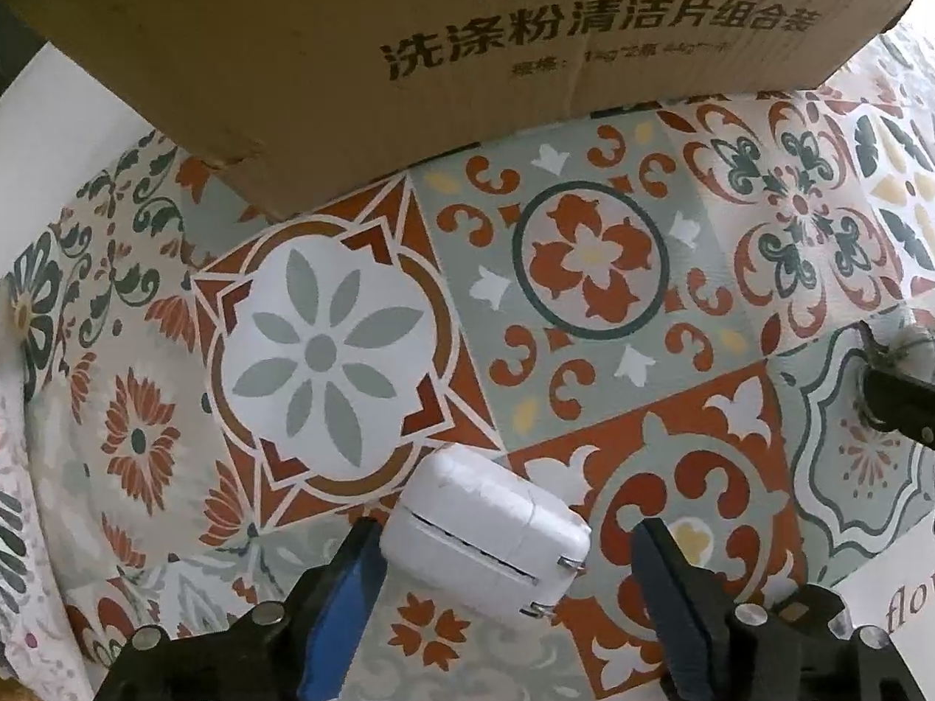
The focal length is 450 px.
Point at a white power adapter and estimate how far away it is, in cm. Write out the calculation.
Location: (478, 533)
Edge pixels: (403, 490), (570, 584)
Span in the image = √((570 − 403)² + (584 − 490)²) = 192 px
Physical span ≈ 4.3 cm
Depth = focal length × physical span / span in the image = 450 × 4.3 / 192 = 10.1 cm
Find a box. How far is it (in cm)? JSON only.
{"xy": [315, 54], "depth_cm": 6.6}
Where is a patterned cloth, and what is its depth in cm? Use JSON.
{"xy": [626, 307], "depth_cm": 13.9}
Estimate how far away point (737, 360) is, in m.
0.140
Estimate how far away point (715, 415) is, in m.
0.140
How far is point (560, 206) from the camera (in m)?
0.137
